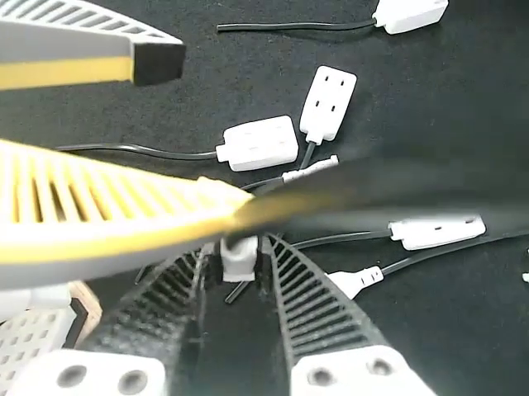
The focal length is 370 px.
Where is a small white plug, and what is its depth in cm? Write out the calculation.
Pixel: (402, 16)
Opposite edges: (373, 17), (440, 17)
Size in pixels = 440 - 373 = 67 px
Real size ≈ 5.5 cm
Depth = focal length · real size / size in pixels = 370 · 5.5 / 67 = 30.4 cm
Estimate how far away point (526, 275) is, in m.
0.242
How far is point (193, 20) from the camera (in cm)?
31.9
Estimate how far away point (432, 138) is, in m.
0.277
